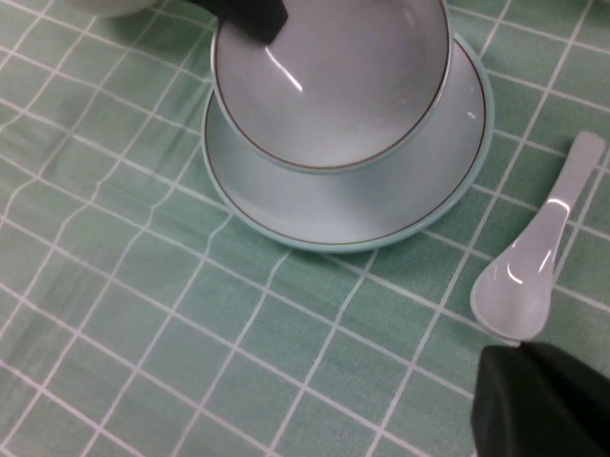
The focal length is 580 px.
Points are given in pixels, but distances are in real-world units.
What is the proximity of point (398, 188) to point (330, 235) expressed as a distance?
5.1 centimetres

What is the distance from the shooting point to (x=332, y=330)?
335 millimetres

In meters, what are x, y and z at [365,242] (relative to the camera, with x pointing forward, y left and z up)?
(0.331, -0.035, -0.008)

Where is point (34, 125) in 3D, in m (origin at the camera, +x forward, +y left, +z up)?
(0.432, 0.201, 0.077)

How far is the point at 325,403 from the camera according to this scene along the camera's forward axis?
32.1 cm

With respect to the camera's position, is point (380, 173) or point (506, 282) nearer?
point (506, 282)

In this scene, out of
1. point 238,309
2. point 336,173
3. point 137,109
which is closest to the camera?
point 336,173

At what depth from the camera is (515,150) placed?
0.358 metres

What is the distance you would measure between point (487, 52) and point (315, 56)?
0.459ft

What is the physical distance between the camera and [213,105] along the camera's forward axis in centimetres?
38.8

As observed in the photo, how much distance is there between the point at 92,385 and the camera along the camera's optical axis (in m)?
0.349

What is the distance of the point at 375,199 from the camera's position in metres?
0.351

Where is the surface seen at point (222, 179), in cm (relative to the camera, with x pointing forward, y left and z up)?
(36.7, 5.3, 3.1)

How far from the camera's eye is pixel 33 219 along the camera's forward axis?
40.1 centimetres

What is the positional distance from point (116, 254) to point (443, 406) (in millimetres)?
225

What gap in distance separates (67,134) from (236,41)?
0.600 feet

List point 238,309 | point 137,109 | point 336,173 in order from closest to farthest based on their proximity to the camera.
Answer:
point 336,173
point 238,309
point 137,109

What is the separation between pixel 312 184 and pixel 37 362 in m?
0.205

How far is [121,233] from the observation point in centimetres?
38.5

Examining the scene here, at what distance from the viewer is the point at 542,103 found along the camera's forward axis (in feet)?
1.202

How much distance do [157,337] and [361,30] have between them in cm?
21.5

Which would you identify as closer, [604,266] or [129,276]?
[604,266]

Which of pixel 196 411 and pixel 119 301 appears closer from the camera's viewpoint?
pixel 196 411
